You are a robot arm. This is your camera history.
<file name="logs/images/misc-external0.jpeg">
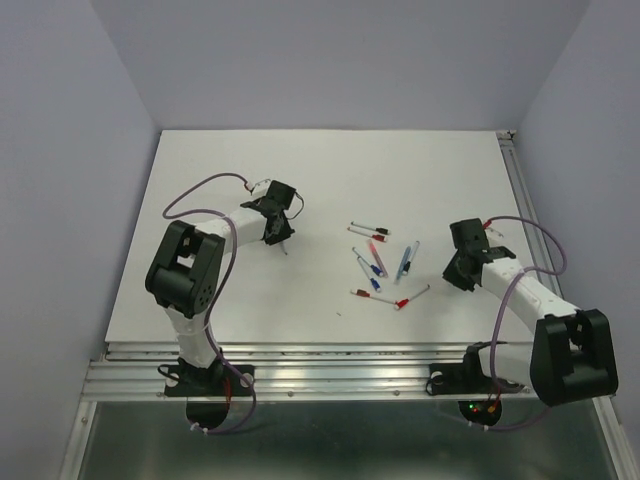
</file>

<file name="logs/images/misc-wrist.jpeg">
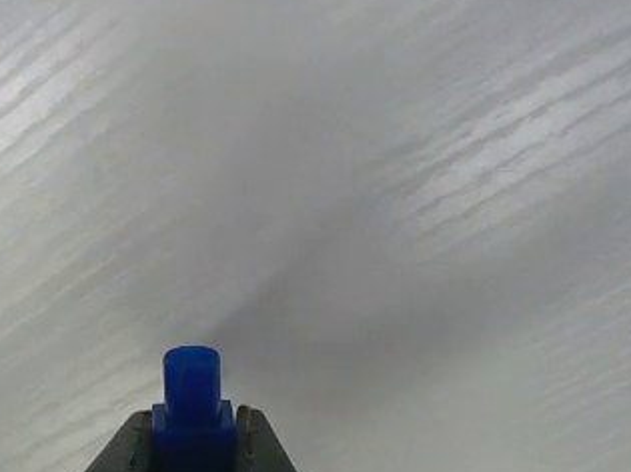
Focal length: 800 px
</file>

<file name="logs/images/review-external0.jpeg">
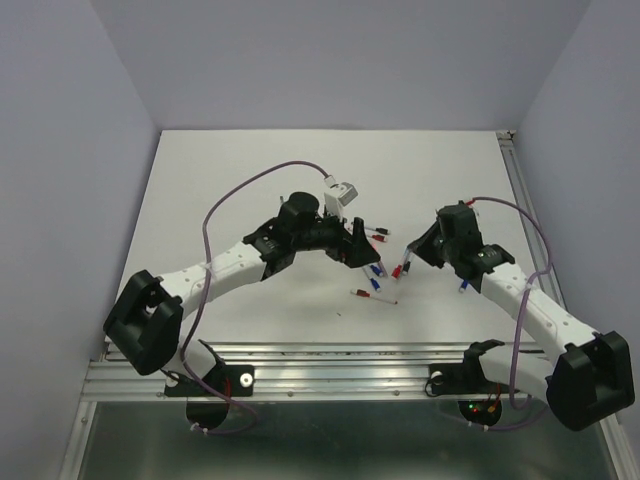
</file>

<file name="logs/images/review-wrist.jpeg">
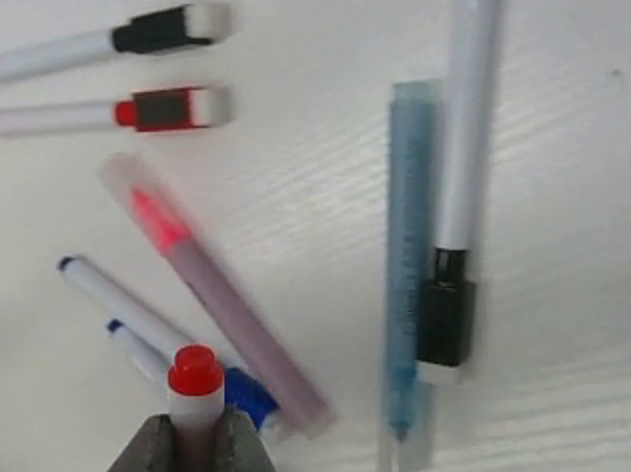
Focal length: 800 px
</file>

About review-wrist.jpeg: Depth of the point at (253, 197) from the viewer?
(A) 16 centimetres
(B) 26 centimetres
B
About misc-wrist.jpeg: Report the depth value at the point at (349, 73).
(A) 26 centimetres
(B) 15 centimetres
B
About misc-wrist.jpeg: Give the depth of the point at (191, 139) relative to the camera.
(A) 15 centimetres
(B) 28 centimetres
A
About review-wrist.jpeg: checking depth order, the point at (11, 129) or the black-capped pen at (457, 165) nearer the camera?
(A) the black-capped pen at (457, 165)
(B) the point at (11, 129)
A
